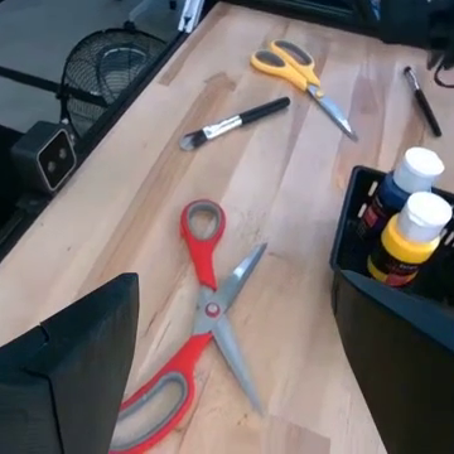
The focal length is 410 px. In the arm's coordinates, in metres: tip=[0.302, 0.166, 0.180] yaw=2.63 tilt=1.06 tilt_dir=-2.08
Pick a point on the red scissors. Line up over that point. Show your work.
Red scissors: at (207, 314)
Going straight down, the gripper lands at: (225, 450)
Error right in the picture ≈ -0.010 m
Error up in the picture ≈ 0.088 m
Picture right, in the arm's axes = (cos(yaw), sin(yaw)) = (cos(2.63), sin(2.63)) = (-0.872, 0.490)
Picture up, in the arm's axes = (-sin(yaw), cos(yaw)) = (-0.490, -0.872)
Move = error right × picture right + error up × picture up = -0.010 × (-0.872, 0.490) + 0.088 × (-0.490, -0.872) = (-0.034, -0.082) m
New position = tip + move = (0.302, 0.166) + (-0.034, -0.082) = (0.268, 0.084) m
Length of the move = √((-0.034)² + (-0.082)²) = 0.089 m
Lined up to begin with (within 0.02 m)? 0.089 ≥ 0.02, so no
